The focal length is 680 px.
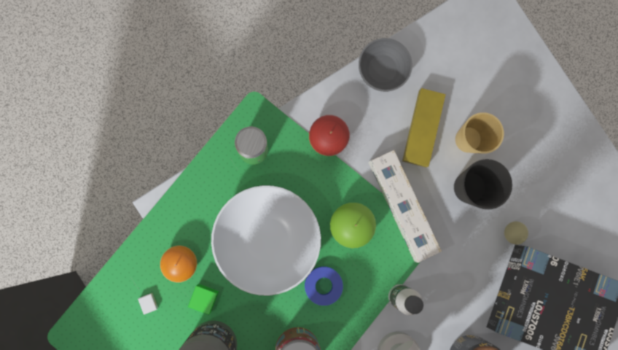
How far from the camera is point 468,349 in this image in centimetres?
116.3

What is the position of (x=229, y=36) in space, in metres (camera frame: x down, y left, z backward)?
(-0.382, 0.218, -1.880)

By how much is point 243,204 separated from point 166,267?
0.17m

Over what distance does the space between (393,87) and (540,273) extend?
0.42 metres

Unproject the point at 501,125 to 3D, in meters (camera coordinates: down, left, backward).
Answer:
(-0.087, -0.335, -1.188)

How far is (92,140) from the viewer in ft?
6.05

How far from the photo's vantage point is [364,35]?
189.7cm

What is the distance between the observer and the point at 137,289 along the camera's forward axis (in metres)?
1.23

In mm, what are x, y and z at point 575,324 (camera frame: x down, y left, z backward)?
(264, -471, -1203)

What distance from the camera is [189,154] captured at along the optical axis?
185.2 centimetres

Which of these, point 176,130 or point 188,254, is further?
point 176,130

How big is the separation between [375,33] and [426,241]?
2.788ft

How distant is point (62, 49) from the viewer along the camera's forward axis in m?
1.86

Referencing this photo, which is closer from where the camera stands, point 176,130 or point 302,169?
point 302,169

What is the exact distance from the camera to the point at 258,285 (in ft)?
3.96

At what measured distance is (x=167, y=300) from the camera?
4.043 feet

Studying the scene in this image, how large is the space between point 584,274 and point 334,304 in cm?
44.9

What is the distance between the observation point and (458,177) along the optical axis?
4.087 ft

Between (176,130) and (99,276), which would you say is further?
(176,130)

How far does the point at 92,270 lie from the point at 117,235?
0.376ft

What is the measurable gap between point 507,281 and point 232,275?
498mm
